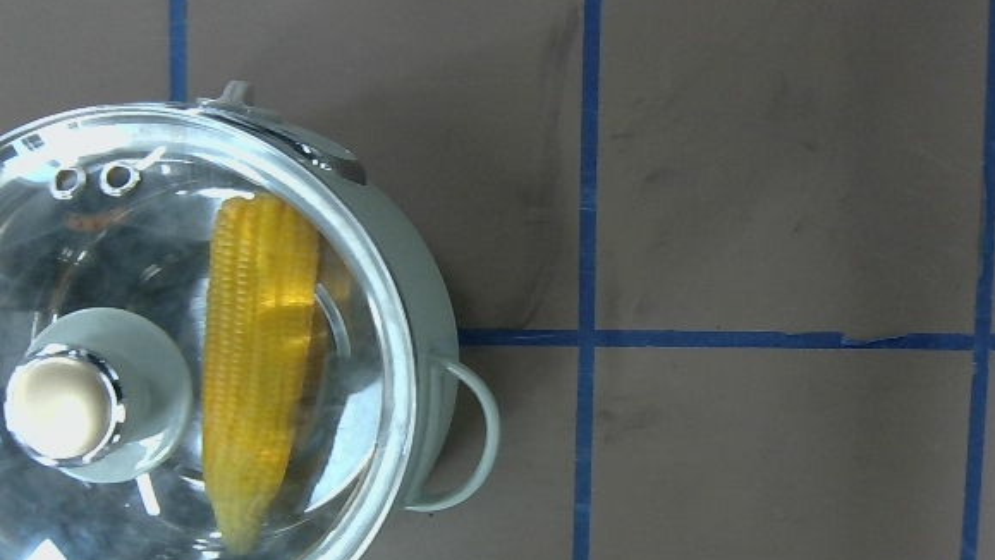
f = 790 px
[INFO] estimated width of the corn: 44 mm
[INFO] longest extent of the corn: 168 mm
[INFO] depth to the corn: 356 mm
